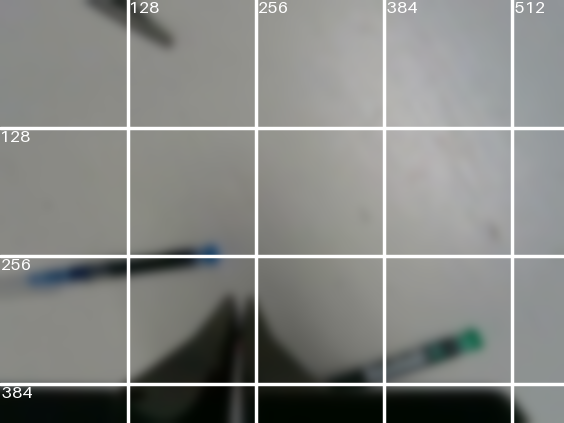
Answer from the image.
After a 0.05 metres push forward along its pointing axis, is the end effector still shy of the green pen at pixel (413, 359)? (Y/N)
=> N
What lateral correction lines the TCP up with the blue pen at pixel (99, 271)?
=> I need to move sideways to line up with the blue pen at pixel (99, 271), and the move is 0.083 metres left.
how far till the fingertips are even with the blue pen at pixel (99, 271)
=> Moving straight along its axis, the tool tip reaches the level of the blue pen at pixel (99, 271) after 0.078 metres.
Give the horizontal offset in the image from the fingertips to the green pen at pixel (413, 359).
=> To line the gripper up with the green pen at pixel (413, 359), it needs to move 0.082 metres right.
